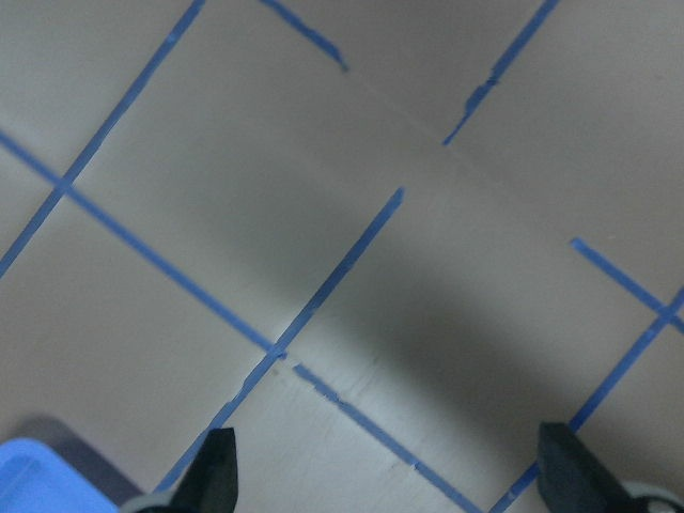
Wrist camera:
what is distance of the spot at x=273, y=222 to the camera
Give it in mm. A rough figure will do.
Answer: 429mm
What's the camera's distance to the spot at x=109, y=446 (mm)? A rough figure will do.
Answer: 452mm
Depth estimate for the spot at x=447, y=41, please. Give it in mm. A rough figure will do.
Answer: 407mm
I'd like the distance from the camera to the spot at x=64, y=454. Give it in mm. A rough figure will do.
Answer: 455mm
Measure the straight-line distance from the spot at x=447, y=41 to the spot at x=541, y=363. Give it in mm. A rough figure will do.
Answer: 283mm
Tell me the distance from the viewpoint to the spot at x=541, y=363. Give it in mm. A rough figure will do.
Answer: 424mm
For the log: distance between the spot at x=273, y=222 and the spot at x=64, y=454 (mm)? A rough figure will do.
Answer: 291mm
